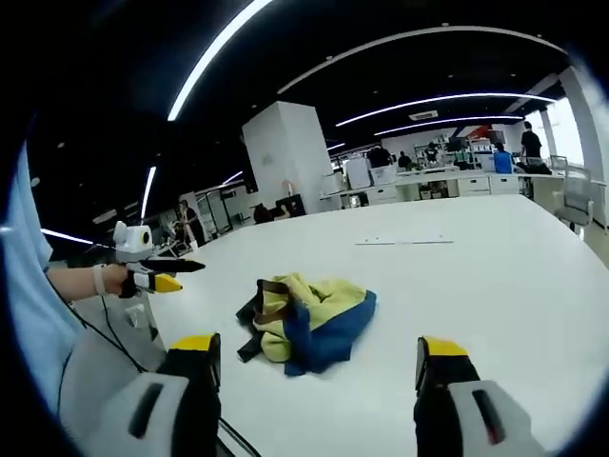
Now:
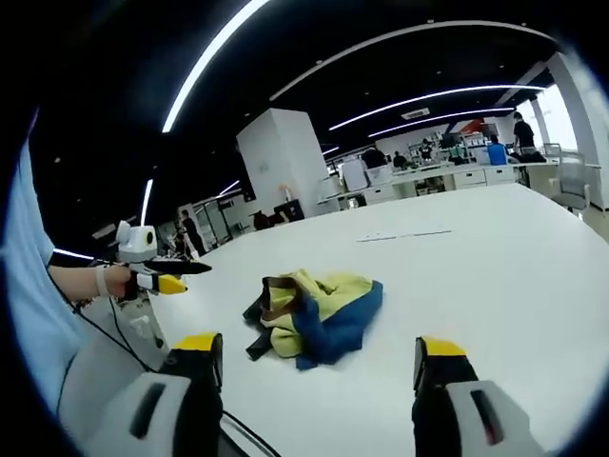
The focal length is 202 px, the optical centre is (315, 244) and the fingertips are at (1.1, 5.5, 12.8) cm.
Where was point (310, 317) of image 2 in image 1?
[300, 325]
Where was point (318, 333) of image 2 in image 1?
[307, 342]
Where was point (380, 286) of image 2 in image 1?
[373, 296]
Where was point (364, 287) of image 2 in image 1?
[358, 297]
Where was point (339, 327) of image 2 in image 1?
[328, 336]
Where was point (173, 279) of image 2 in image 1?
[169, 278]
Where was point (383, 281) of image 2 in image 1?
[376, 291]
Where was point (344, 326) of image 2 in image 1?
[334, 336]
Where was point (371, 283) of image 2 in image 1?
[365, 293]
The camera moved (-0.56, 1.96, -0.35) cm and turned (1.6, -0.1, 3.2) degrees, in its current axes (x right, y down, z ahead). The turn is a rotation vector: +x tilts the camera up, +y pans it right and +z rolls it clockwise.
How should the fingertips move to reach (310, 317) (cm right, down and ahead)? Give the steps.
In image 1: (300, 325)
Lens distortion: too large to triangulate
Depth ≈ 24.4 cm
Right of the camera ≈ -0.7 cm
Down from the camera ≈ 9.2 cm
Offset = (right, down, depth) − fingertips = (-0.7, 9.2, 24.4) − (1.1, 5.5, 12.8) = (-1.8, 3.7, 11.6) cm
Between the fingers? no
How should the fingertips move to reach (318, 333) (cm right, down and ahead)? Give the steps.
In image 1: (307, 342)
Lens distortion: too large to triangulate
Depth ≈ 22.9 cm
Right of the camera ≈ 0.3 cm
Down from the camera ≈ 10.8 cm
Offset = (right, down, depth) − fingertips = (0.3, 10.8, 22.9) − (1.1, 5.5, 12.8) = (-0.8, 5.3, 10.1) cm
Between the fingers? no
